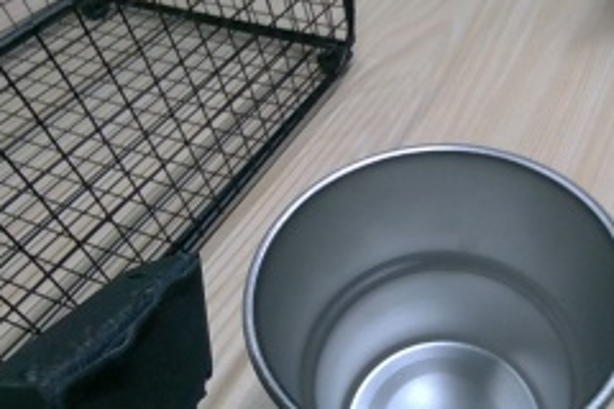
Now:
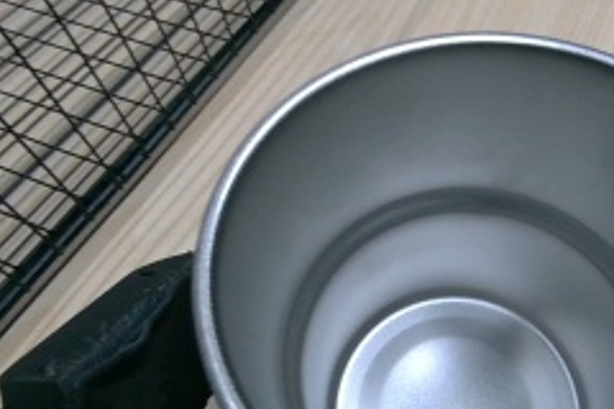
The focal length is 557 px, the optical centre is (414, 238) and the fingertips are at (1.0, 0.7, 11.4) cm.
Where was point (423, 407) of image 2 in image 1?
out of view
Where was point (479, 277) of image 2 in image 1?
[456, 323]
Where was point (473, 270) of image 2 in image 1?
[451, 318]
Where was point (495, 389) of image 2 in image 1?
out of view
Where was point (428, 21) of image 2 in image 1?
[427, 121]
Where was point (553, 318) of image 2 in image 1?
[514, 351]
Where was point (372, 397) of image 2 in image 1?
out of view
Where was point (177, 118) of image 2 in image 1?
[226, 204]
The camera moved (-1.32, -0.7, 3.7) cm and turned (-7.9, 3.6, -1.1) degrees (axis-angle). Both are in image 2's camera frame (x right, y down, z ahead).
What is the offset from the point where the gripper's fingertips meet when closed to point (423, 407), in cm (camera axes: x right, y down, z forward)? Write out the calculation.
In image 1: out of view, so can't triangulate
Estimated depth: about 10.7 cm
Right of the camera = (x - centre x) * depth / focal length = (423 - 414) * 10.7 / 557 = 0.2 cm
Down from the camera = (y - centre y) * depth / focal length = (407 - 238) * 10.7 / 557 = 3.2 cm
Offset = (right, down, depth) - fingertips = (0.2, 3.2, 10.7) - (1.0, 0.7, 11.4) = (-0.8, 2.5, -0.7) cm
If I closed now, would that point be between the fingertips? no
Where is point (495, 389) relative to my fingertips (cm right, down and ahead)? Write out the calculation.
In image 1: out of view, so can't triangulate
Estimated depth: about 10.9 cm
Right of the camera = (x - centre x) * depth / focal length = (495 - 414) * 10.9 / 557 = 1.6 cm
Down from the camera = (y - centre y) * depth / focal length = (389 - 238) * 10.9 / 557 = 3.0 cm
Offset = (right, down, depth) - fingertips = (1.6, 3.0, 10.9) - (1.0, 0.7, 11.4) = (0.6, 2.3, -0.5) cm
If I closed now, would that point be between the fingertips? no
